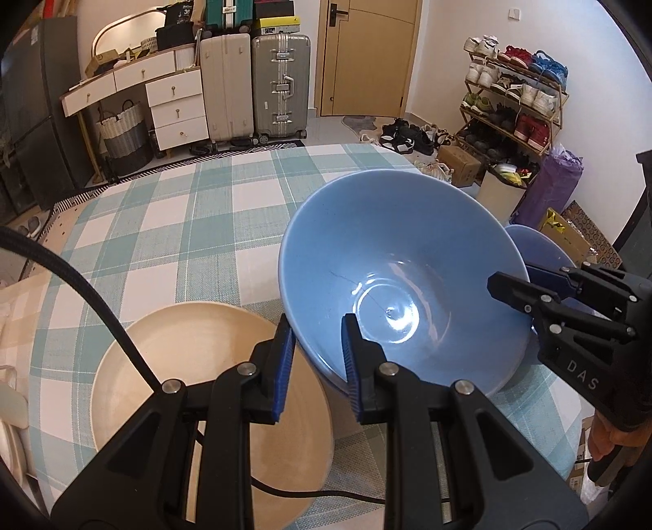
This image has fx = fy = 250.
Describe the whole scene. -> Black gripper jaws reach over a table with a checked cloth, where there are blue bowls and a beige plate. Behind it are suitcases, a white dressing table, a closed door and a rack full of shoes. A person's hand shows at the right edge beside another black gripper.
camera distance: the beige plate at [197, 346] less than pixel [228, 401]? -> no
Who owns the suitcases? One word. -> Unknown
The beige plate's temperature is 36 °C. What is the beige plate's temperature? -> The beige plate is at 36 °C.
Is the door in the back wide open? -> No, it's closed.
